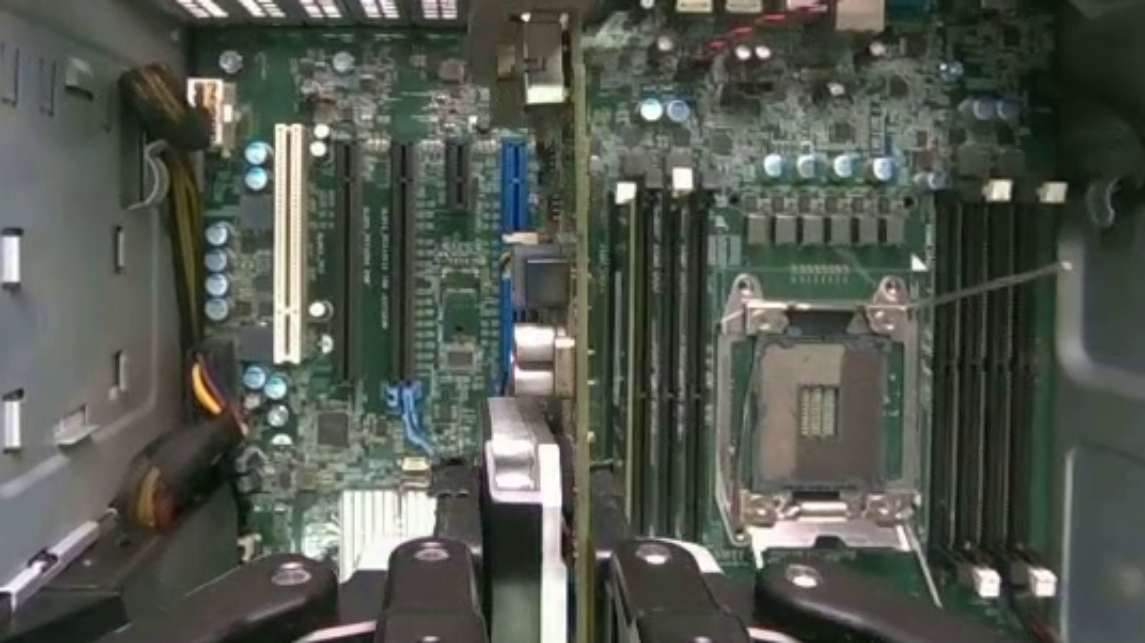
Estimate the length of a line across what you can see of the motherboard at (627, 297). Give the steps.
Real size ≈ 31.8 cm
Edges: (205, 301), (1049, 295)
Size in pixels = sqrt((1049 - 205)^2 + (301 - 295)^2) = 844 px
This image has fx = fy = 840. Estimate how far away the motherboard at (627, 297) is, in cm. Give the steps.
Depth = focal length * real size / size in pixels = 840 * 31.8 / 844 = 31.6 cm
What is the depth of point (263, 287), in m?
0.314
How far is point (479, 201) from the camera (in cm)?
31.4
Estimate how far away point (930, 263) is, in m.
0.316
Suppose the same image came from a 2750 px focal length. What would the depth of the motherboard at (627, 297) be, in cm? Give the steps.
Depth = focal length * real size / size in pixels = 2750 * 31.8 / 844 = 103.6 cm
